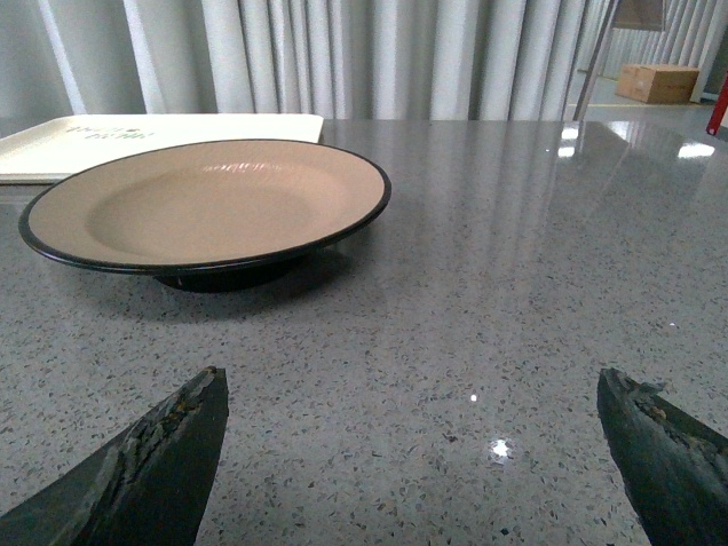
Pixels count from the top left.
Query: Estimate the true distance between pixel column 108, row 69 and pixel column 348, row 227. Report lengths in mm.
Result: About 654 millimeters, straight-line.
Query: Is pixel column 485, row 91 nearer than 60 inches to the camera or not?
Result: yes
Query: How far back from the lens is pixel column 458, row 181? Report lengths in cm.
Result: 46.0 centimeters from the camera.
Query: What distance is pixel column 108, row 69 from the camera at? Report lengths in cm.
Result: Looks like 69.7 centimeters.
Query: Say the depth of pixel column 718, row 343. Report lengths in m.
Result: 0.238 meters from the camera.
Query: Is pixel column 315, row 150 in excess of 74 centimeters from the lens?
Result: no
